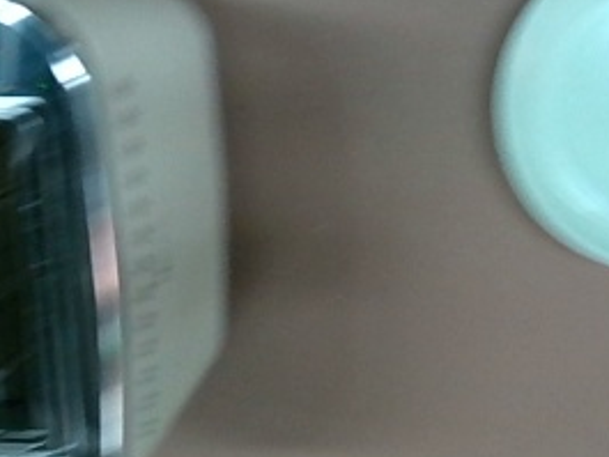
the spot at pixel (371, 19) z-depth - 20.1 in.
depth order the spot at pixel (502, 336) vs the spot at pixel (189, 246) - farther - The spot at pixel (502, 336).
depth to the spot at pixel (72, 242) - 15.1 in.
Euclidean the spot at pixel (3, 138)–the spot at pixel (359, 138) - 8.2 in.
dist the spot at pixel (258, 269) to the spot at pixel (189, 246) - 3.9 in.
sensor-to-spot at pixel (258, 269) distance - 22.3 in.
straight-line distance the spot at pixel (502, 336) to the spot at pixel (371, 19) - 8.3 in.
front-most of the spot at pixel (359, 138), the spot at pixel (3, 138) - The spot at pixel (3, 138).
